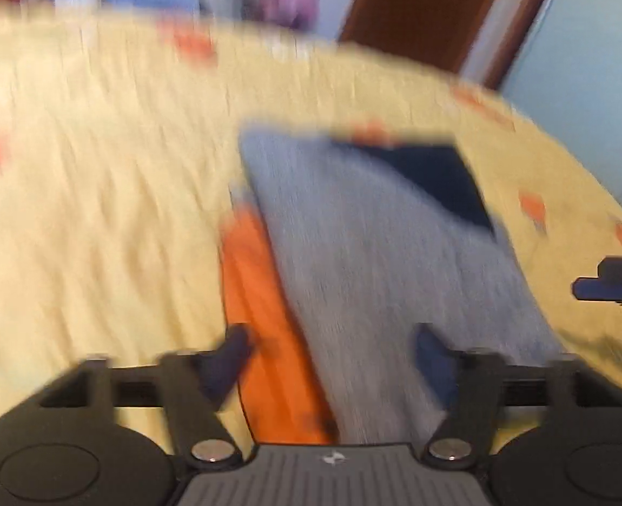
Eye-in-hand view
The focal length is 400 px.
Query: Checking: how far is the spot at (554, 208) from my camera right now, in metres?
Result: 0.475m.
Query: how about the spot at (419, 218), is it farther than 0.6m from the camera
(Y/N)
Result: N.
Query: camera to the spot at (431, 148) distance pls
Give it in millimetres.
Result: 347mm.
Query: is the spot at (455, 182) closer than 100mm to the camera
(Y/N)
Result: N.
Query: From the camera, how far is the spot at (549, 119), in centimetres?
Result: 114.0cm.
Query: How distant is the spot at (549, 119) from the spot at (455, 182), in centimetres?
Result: 113.6cm.
